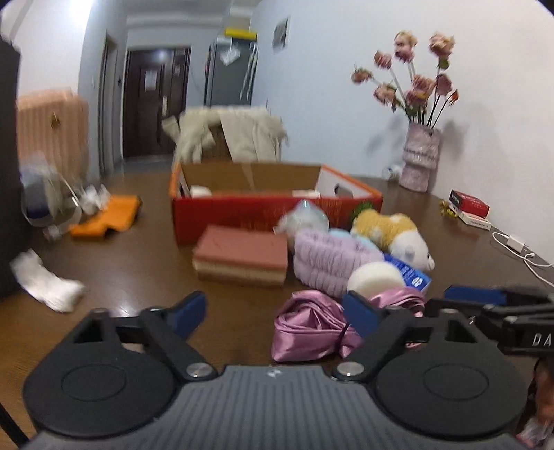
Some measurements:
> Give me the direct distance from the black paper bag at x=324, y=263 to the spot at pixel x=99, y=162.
No black paper bag in view, so I can't say.
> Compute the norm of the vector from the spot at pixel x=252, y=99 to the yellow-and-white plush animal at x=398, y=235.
My estimate is 292.0 cm.
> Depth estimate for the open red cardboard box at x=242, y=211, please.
I'd say 32.6 cm.
